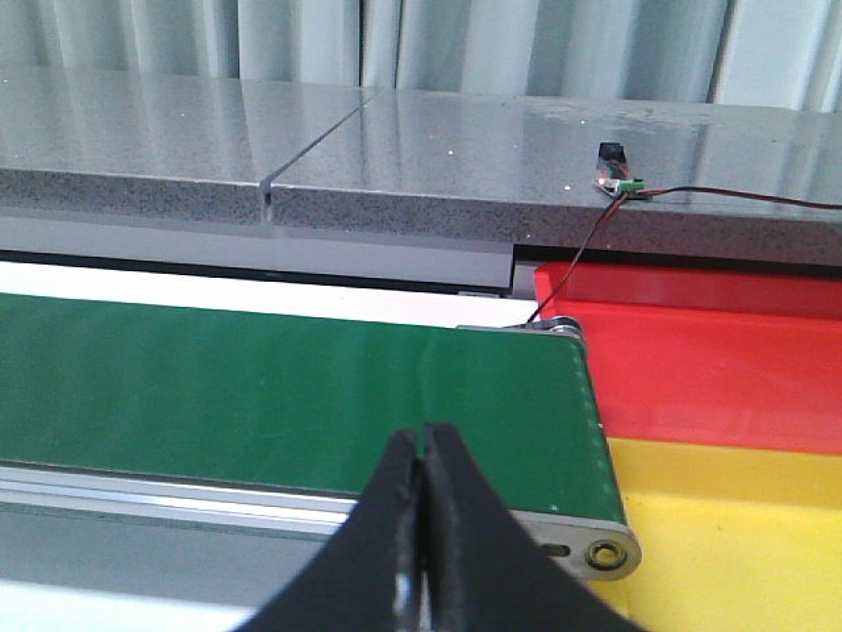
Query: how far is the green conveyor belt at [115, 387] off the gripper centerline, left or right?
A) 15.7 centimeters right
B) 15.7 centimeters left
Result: B
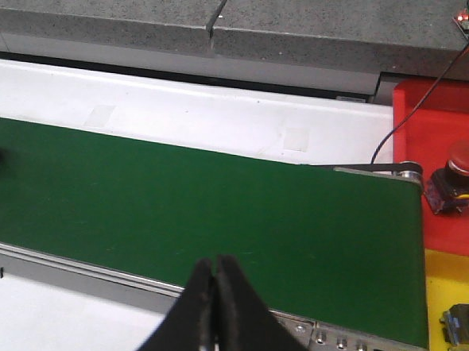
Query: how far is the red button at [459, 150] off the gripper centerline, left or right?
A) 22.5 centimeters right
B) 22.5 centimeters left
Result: A
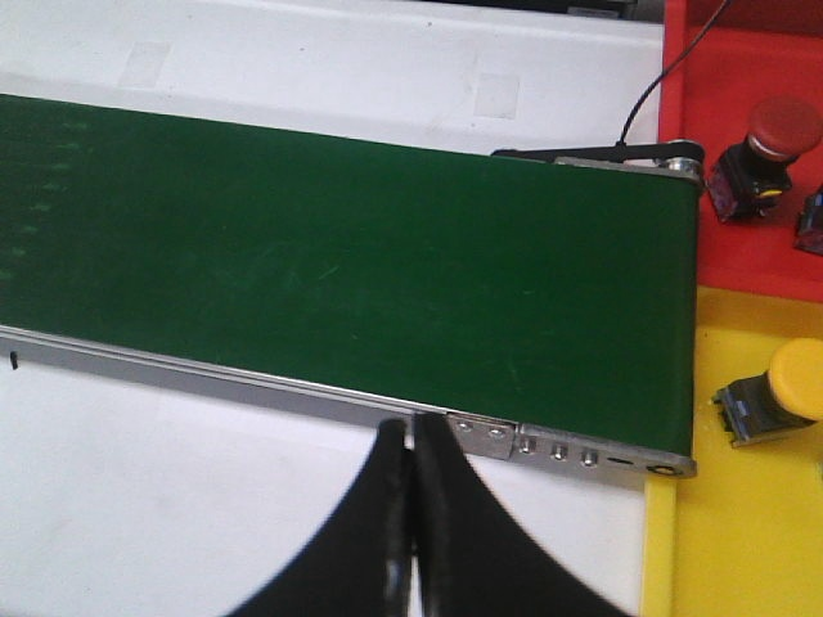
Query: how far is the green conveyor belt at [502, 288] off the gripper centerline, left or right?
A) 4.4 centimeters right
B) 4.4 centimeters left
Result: A
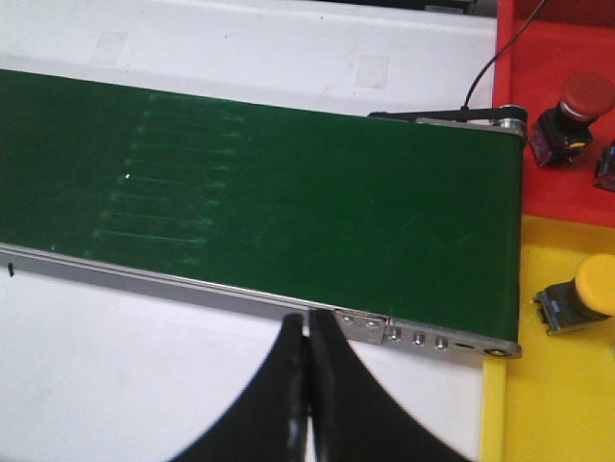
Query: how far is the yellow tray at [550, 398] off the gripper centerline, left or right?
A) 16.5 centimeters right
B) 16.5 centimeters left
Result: A
